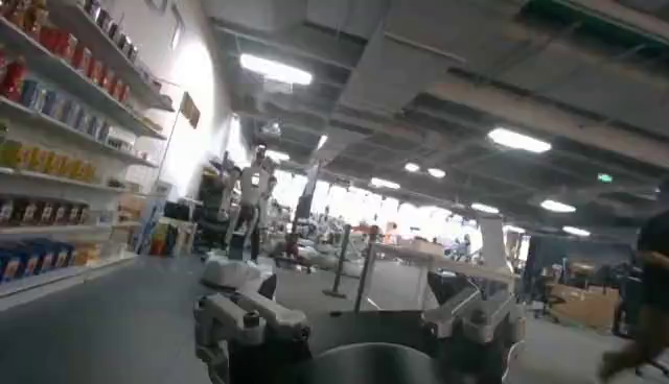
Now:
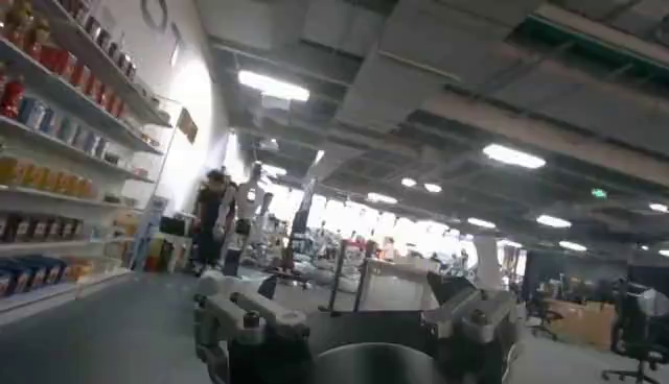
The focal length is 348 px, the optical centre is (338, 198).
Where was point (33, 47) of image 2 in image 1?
[33, 27]
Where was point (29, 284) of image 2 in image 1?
[38, 267]
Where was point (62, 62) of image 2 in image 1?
[62, 43]
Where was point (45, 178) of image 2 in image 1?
[50, 162]
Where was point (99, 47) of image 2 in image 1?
[100, 28]
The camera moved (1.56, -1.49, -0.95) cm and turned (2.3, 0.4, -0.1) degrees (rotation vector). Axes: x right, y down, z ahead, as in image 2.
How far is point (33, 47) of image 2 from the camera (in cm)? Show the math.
Same point in image 1: (33, 27)
Lens distortion: small
With the camera's turn undone = (33, 27) rotated by (-2.3, -0.4, 0.1) degrees = (35, 43)
Disparity in y = 43 − 47 = -4 px, too small to triangulate
Depth ≈ 163.6 cm
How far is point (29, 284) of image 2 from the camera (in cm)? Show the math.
Same point in image 1: (38, 267)
Lens distortion: small
With the camera's turn undone = (38, 267) rotated by (-2.3, -0.4, 0.1) degrees = (31, 282)
Disparity in x = 31 − 29 = 2 px, too small to triangulate
Depth ≈ 201.6 cm
